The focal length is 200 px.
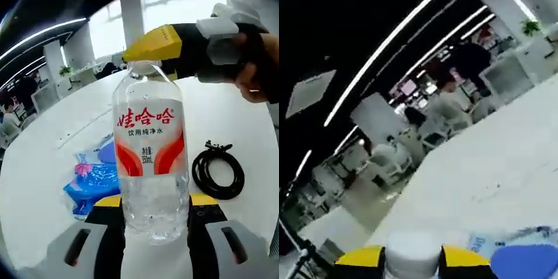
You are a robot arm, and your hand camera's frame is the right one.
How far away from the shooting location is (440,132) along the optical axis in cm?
304.6

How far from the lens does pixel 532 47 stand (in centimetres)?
231.2

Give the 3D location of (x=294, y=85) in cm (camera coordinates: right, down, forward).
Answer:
(-208.8, -98.4, 279.9)

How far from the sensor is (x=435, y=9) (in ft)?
14.052

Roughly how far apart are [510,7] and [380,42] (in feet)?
11.776

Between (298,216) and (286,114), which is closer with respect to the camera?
(286,114)

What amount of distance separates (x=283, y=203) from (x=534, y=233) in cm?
563.5

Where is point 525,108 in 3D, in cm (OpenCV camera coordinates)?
(41.9, -12.9, 68.6)

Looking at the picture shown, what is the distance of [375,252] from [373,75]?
5.841 metres

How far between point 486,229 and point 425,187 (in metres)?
0.429

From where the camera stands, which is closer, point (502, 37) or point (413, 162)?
point (413, 162)

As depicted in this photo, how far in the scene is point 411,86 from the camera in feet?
11.545

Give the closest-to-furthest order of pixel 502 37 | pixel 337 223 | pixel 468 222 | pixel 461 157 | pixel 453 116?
pixel 468 222, pixel 461 157, pixel 337 223, pixel 453 116, pixel 502 37

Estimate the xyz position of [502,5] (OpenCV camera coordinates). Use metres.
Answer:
(2.266, -3.654, 4.064)

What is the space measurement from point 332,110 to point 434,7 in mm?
3793

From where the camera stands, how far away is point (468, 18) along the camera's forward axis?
4.939 metres

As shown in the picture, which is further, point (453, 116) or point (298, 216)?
point (298, 216)

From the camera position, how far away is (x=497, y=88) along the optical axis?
1.706 metres

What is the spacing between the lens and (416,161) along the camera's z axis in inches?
141.91

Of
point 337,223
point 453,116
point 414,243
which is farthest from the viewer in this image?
point 453,116

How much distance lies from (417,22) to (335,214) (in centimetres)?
472.9

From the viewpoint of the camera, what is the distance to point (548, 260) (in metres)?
0.176

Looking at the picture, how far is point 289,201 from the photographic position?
426.9 centimetres
